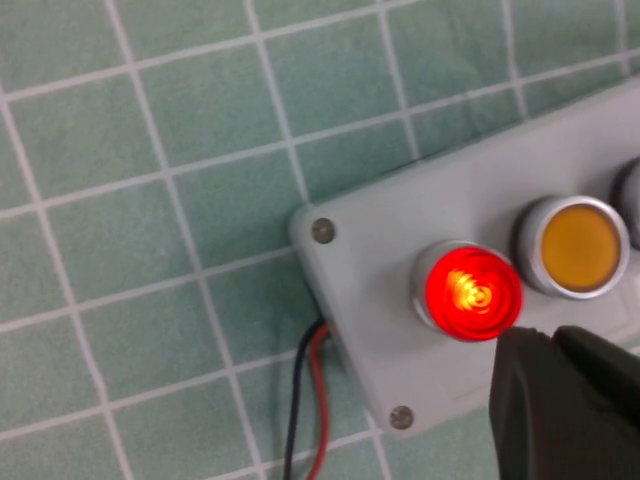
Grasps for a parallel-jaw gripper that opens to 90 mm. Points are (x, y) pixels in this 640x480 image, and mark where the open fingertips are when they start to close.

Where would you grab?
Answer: [[557, 337], [567, 157]]

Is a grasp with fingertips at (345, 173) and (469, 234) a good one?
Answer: No

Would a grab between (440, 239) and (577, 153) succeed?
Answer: No

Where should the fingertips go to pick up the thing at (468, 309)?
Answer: [[433, 372], [477, 204]]

